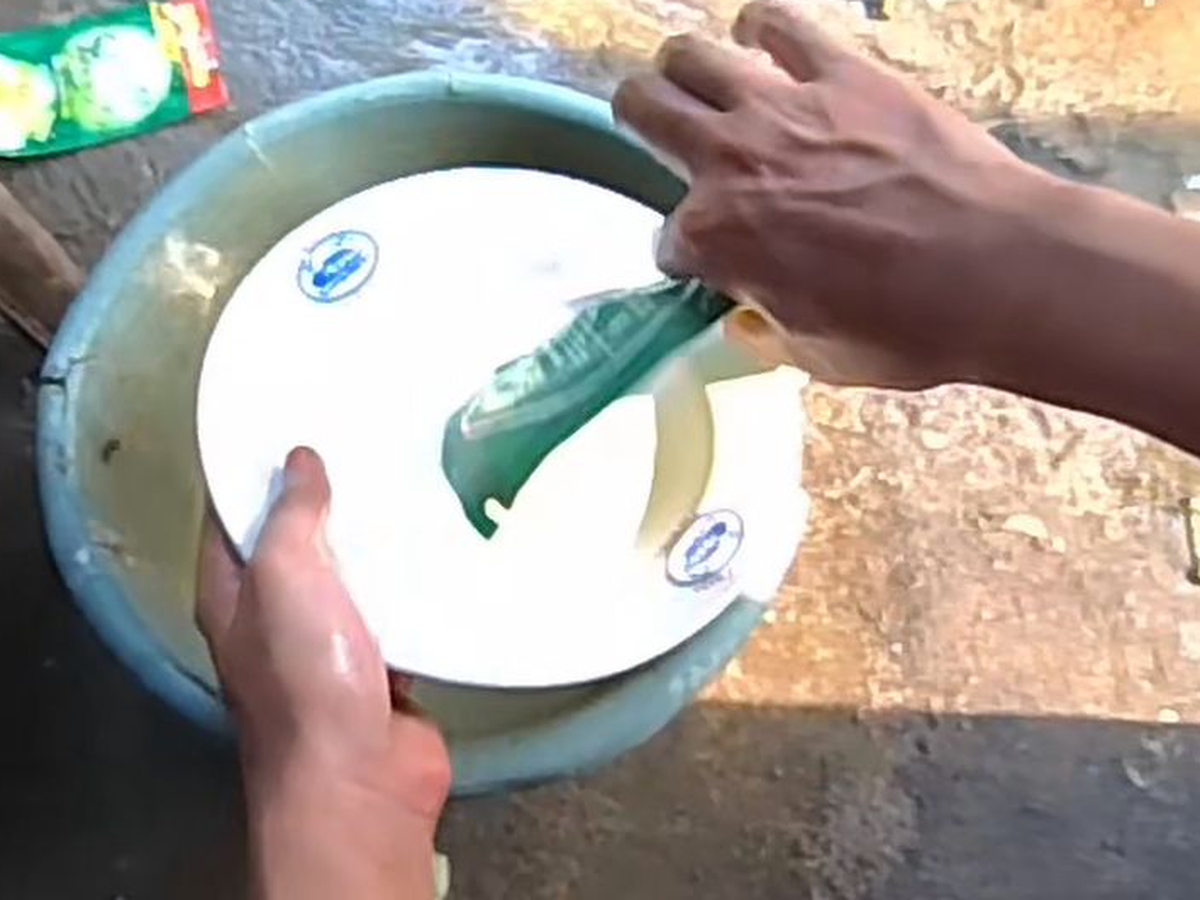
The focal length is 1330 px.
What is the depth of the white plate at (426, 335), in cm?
47.9
